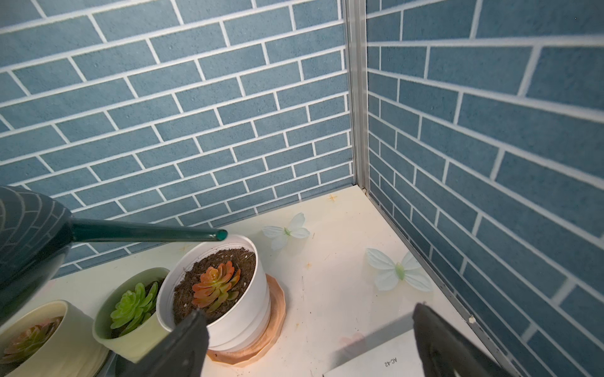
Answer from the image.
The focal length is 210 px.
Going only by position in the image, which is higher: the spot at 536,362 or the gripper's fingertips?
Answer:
the gripper's fingertips
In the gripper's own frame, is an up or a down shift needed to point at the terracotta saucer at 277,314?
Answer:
down
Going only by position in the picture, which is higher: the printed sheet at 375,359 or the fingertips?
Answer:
the fingertips
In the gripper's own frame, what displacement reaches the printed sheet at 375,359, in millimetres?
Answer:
79 to the right, then 174 down, then 76 forward
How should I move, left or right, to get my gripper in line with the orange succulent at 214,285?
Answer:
left
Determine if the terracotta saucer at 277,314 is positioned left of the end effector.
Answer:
yes
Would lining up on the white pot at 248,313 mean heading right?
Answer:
no
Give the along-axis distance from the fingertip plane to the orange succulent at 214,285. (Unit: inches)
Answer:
5.3
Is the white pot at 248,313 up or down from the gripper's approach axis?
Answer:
down
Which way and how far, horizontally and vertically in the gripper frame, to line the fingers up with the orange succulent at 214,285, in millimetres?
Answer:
120 to the left, then 134 down
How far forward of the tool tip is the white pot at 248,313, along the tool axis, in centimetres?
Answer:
10.8
